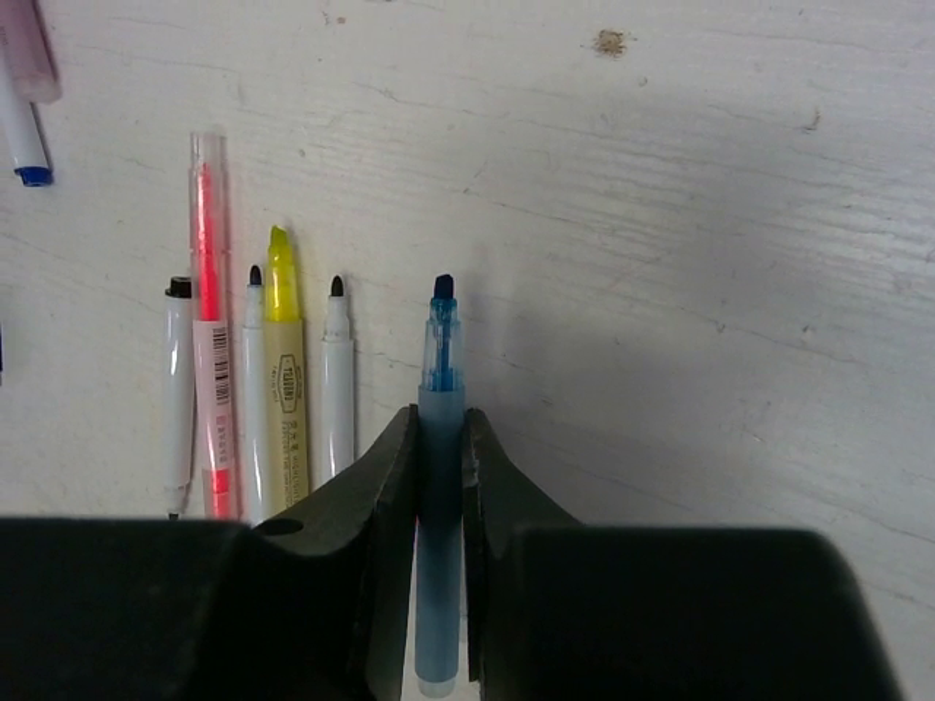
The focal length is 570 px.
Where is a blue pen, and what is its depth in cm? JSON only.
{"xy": [443, 376], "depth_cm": 13.3}
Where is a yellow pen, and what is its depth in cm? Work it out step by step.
Pixel: (284, 342)
Edge pixels: (267, 369), (305, 368)
Apparent size = √((305 − 267)² + (369 − 368)²) = 38 px
Actual size ≈ 1.1 cm
Distance = focal length × actual size / apparent size = 570 × 1.1 / 38 = 16.5 cm
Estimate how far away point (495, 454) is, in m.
0.112
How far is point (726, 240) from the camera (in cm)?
12.0
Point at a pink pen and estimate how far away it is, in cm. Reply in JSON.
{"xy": [209, 232], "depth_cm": 16.7}
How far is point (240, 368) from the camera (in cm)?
17.9
